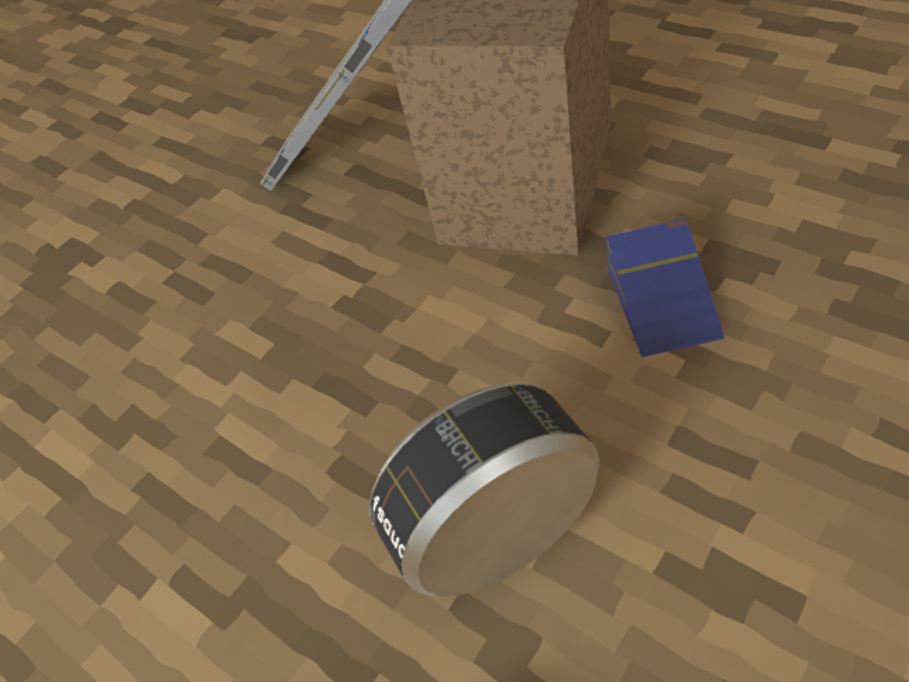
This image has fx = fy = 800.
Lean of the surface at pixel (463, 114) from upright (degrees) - 0°
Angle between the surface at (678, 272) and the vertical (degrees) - 67°
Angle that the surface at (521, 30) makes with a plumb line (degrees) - 90°
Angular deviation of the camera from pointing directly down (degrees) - 39°
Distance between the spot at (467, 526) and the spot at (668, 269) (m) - 0.18 m
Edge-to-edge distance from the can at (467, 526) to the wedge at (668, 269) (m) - 0.08 m
